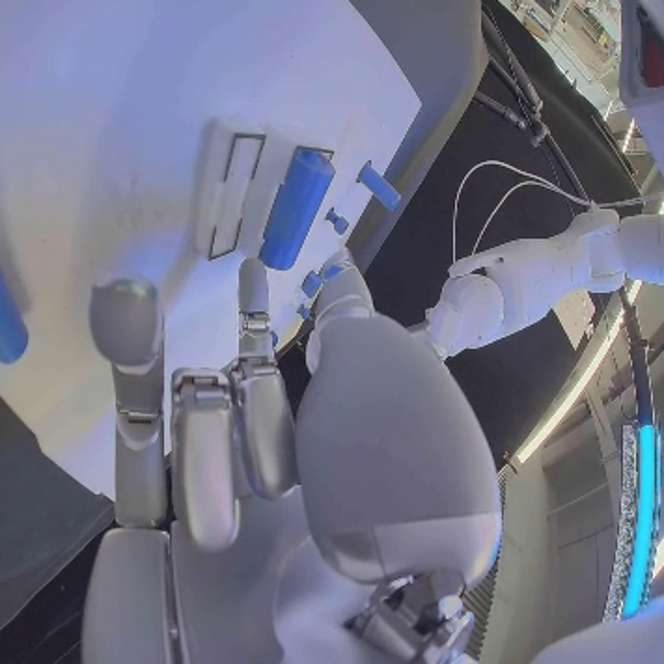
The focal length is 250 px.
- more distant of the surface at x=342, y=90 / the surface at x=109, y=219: surface at x=342, y=90
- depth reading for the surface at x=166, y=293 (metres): 0.116
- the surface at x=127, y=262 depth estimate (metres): 0.081
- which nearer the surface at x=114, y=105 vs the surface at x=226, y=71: surface at x=114, y=105
